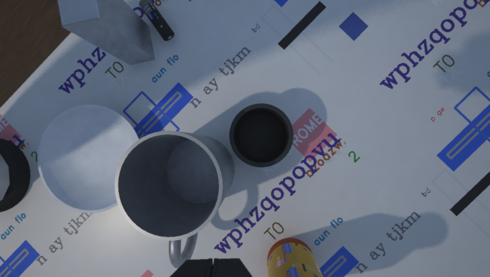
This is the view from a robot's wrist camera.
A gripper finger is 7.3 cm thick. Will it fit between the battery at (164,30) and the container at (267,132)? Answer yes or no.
Yes

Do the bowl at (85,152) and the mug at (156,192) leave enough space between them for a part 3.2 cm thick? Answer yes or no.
No

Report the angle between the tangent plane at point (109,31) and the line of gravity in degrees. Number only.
0

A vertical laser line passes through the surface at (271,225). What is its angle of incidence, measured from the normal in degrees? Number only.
0

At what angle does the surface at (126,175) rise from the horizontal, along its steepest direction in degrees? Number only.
90

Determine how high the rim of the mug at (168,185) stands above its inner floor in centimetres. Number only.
10.5

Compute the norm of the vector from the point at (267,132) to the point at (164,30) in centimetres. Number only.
16.2

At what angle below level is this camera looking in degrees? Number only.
87

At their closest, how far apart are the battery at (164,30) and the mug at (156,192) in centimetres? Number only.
11.3

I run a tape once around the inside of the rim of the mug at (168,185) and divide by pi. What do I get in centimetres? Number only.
7.8

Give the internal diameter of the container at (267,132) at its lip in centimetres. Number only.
5.2

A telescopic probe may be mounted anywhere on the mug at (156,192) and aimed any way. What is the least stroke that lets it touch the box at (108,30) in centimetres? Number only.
9.7

